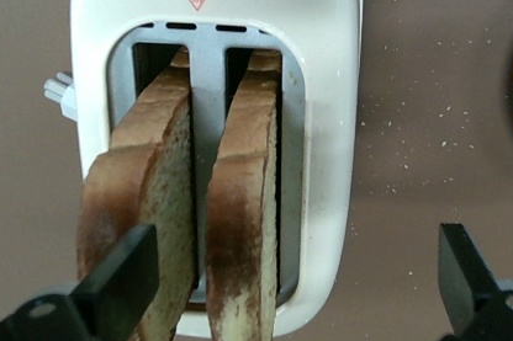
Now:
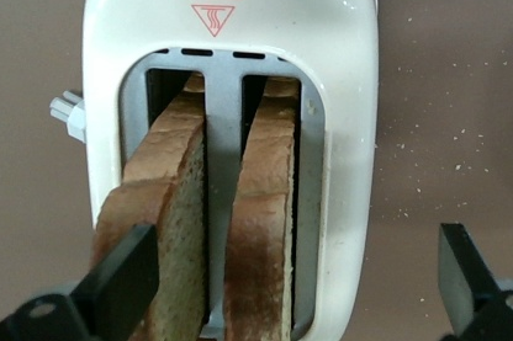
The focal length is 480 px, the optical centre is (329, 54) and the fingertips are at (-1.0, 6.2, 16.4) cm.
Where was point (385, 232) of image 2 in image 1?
[373, 207]
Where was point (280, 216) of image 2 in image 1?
[259, 177]
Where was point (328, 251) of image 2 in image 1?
[311, 218]
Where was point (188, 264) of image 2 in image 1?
[175, 228]
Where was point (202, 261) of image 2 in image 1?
[191, 229]
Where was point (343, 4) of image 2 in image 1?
out of view
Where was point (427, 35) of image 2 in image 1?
[412, 14]
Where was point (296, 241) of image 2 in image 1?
[280, 208]
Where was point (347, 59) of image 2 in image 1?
[325, 31]
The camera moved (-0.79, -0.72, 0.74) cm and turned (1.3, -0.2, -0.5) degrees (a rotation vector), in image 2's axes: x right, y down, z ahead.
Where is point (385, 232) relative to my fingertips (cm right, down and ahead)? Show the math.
In image 1: (373, 207)
Lens distortion: small
With the camera's turn undone = (373, 207) rotated by (-1.3, 0.2, 0.5) degrees = (374, 220)
Parallax in y = 220 - 232 = -12 px
Pixels from centre = 220 - 54 = 166 px
Depth = (focal length * move down - pixels from centre * move ahead) / parallax = (480 * (-0.72) - 166 * 0.74) / (-12) = (-345.6 - 122.84) / (-12) = -468.44 / (-12) = 39.0 cm
Right of the camera = (x - centre x) * depth / focal length = (385 - 329) * 39.0 / 480 = 4.5 cm
Down from the camera = (y - centre y) * depth / focal length = (232 - 54) * 39.0 / 480 = 14.5 cm
From the fingertips = (right, down, depth) - fingertips = (4.5, 14.5, 39.0) - (-1.0, 6.2, 16.4) = (5.5, 8.3, 22.6) cm
Between the fingers? no
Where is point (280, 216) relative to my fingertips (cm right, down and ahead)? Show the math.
In image 1: (259, 177)
Lens distortion: small
With the camera's turn undone = (259, 177) rotated by (-1.3, 0.2, 0.5) degrees = (259, 188)
Parallax in y = 188 - 216 = -28 px
Pixels from centre = 188 - 54 = 134 px
Depth = (focal length * move down - pixels from centre * move ahead) / parallax = (480 * (-0.72) - 134 * 0.74) / (-28) = (-345.6 - 99.16) / (-28) = -444.76 / (-28) = 15.9 cm
Right of the camera = (x - centre x) * depth / focal length = (280 - 329) * 15.9 / 480 = -1.6 cm
Down from the camera = (y - centre y) * depth / focal length = (216 - 54) * 15.9 / 480 = 5.4 cm
From the fingertips = (right, down, depth) - fingertips = (-1.6, 5.4, 15.9) - (-1.0, 6.2, 16.4) = (-0.6, -0.8, -0.5) cm
Between the fingers? yes
